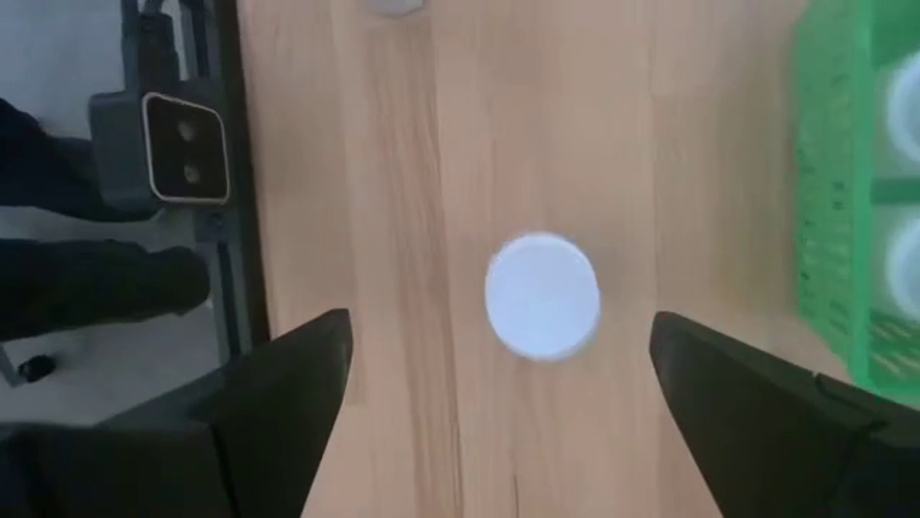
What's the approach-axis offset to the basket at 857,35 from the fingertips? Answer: The fingertips would come level with the basket at 857,35 after a forward move of 6 centimeters.
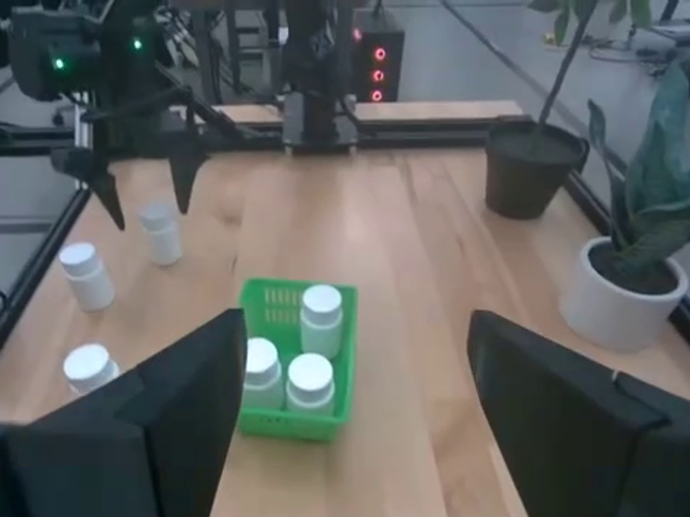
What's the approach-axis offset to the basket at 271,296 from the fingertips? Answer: The fingertips would come level with the basket at 271,296 after a forward move of 35 centimeters.
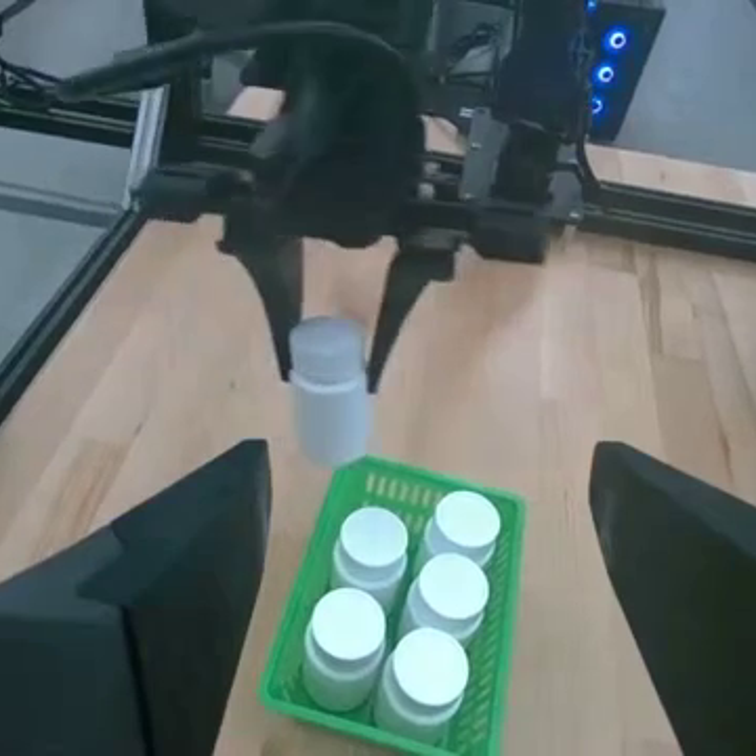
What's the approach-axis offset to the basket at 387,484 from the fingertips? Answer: The fingertips would come level with the basket at 387,484 after a forward move of 27 centimeters.
